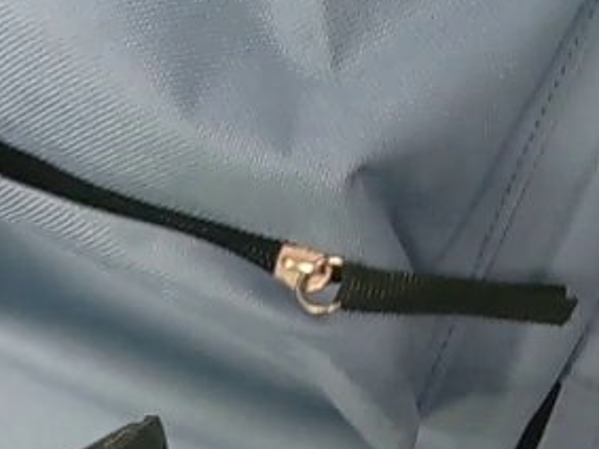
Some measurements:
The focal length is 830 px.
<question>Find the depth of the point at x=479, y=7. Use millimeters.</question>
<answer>Around 161 millimeters.</answer>
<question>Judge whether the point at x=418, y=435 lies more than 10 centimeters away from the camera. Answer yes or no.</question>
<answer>yes</answer>
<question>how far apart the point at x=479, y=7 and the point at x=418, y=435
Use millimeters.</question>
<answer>I get 104 millimeters.</answer>
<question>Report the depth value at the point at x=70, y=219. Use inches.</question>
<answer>It's about 7.2 inches away.</answer>
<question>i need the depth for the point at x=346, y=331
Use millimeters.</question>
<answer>It's roughly 179 millimeters from the lens.</answer>
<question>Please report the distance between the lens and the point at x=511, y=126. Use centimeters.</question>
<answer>About 17.5 centimeters from the camera.</answer>
